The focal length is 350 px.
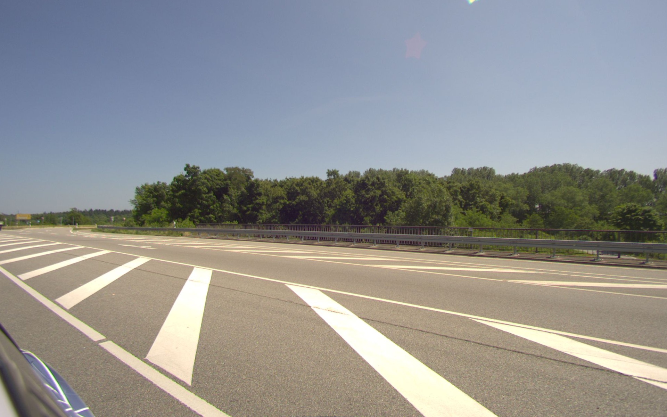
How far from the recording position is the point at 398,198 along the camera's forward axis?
45397 millimetres

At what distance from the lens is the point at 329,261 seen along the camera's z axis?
1210cm

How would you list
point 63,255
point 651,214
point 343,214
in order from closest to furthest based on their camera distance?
point 63,255 → point 343,214 → point 651,214

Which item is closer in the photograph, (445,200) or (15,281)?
(15,281)

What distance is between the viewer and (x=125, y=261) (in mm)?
11323

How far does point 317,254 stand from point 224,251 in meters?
4.41

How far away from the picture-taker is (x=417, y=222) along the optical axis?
3924 centimetres

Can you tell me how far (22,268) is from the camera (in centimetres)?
999

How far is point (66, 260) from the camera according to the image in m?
11.9

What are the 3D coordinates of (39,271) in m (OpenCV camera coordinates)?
(-7.92, 1.70, 9.51)

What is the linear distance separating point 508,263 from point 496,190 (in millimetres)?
75769

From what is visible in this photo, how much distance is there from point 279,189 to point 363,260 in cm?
4742

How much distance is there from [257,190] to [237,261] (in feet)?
94.4

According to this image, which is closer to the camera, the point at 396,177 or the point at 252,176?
the point at 252,176

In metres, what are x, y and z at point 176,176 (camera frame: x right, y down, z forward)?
(-20.23, -4.05, 46.34)

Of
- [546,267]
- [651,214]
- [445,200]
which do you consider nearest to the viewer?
[546,267]

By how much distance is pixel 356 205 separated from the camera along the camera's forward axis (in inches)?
1771

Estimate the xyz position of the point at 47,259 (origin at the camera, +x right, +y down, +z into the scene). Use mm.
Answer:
(-10053, 1792, 12384)

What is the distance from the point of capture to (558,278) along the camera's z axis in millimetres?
8601

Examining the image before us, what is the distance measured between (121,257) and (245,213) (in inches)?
1025

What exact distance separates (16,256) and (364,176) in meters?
36.5

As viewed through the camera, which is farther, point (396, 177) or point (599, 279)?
point (396, 177)

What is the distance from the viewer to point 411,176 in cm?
5252
